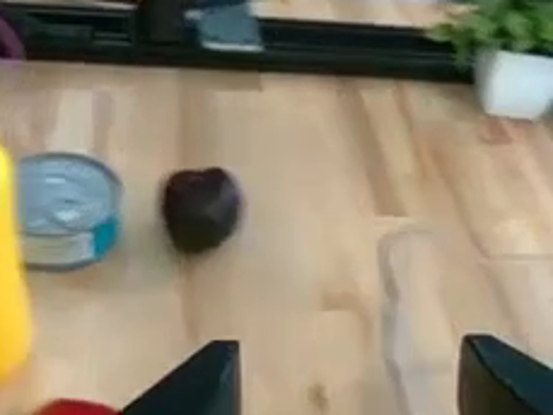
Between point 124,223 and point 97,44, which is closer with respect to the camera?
point 124,223

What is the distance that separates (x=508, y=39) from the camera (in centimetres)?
65.3

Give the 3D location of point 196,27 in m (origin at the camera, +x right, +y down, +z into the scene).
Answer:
(-0.072, -0.164, 0.729)

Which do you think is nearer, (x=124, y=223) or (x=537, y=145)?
(x=124, y=223)

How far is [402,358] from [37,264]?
0.777 feet

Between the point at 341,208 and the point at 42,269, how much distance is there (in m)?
0.22

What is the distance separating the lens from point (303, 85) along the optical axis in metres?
0.72

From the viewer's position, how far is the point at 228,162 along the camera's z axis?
0.62m

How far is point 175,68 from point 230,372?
2.131ft

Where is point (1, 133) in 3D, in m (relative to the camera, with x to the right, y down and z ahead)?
(-0.211, -0.056, 0.610)

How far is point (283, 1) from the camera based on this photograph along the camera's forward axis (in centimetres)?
83.2

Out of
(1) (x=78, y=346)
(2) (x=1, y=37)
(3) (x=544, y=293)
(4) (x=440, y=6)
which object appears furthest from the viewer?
(4) (x=440, y=6)

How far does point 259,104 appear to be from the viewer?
27.15 inches

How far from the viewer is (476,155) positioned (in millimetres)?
666

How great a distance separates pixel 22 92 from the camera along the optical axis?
2.163ft

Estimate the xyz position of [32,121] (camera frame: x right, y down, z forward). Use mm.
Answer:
(-192, -67, 629)

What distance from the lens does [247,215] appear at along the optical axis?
1.869 feet

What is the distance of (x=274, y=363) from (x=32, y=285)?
0.522 ft

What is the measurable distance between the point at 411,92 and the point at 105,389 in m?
0.43

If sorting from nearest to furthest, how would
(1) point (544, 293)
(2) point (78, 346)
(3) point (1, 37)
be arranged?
1. (2) point (78, 346)
2. (1) point (544, 293)
3. (3) point (1, 37)

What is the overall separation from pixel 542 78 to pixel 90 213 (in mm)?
408

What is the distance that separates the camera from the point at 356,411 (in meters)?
0.44

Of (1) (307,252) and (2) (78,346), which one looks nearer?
(2) (78,346)
